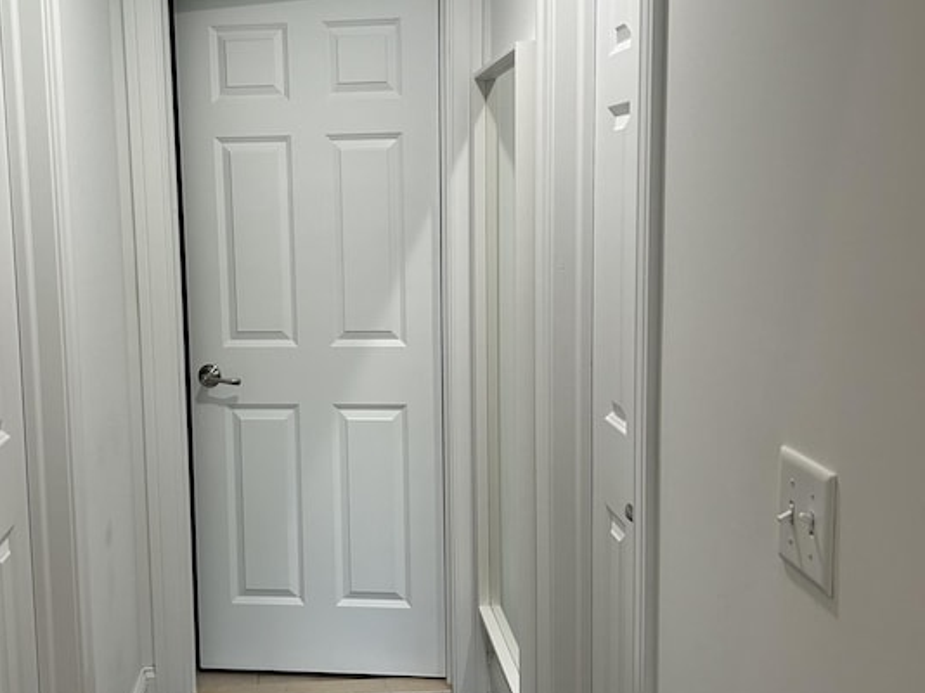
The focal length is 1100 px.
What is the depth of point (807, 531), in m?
1.05
